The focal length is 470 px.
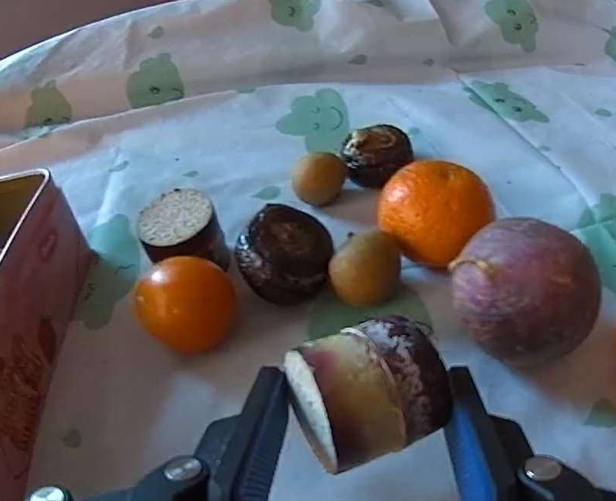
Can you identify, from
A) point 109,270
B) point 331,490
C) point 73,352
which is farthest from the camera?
point 109,270

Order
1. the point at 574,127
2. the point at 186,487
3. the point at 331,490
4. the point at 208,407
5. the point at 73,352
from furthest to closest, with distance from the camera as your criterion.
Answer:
1. the point at 574,127
2. the point at 73,352
3. the point at 208,407
4. the point at 331,490
5. the point at 186,487

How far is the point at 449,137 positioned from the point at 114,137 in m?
0.216

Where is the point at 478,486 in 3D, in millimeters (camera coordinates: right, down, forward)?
(30, 43, 74)

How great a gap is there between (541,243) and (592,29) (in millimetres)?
338

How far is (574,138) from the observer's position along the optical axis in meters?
0.241

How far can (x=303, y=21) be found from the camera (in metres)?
0.325

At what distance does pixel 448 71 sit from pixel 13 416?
33.6 cm

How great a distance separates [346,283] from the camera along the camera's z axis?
0.163 m

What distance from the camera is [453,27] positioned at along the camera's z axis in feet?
1.052

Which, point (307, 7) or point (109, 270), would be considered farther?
point (307, 7)

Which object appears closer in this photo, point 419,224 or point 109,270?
point 419,224

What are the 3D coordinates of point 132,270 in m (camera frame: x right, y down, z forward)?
(-0.079, 0.009, 0.201)

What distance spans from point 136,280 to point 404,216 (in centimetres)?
11.7

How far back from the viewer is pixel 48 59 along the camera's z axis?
0.319 metres

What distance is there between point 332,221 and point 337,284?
0.170 feet

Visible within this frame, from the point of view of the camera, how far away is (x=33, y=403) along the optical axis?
14.9cm

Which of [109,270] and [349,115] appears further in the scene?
[349,115]

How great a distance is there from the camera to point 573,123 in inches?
10.11

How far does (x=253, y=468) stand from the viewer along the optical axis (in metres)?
0.083

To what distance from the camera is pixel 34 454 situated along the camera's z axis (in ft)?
0.457

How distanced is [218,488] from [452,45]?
0.338 meters

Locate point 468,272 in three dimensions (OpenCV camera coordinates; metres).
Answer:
(0.048, 0.006, 0.134)
